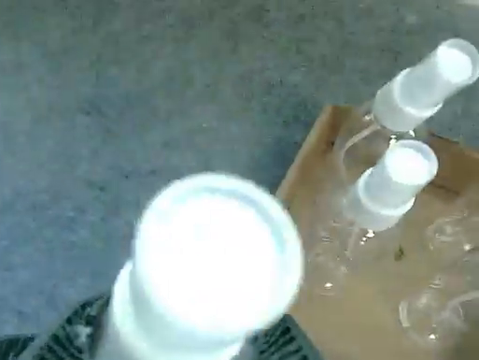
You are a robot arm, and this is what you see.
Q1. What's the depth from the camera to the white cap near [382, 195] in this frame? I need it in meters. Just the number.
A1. 0.171

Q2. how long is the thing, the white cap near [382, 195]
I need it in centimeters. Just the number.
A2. 4.2

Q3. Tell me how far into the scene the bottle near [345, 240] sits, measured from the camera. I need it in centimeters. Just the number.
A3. 28.7

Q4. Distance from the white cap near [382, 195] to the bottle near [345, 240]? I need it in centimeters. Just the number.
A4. 12.1

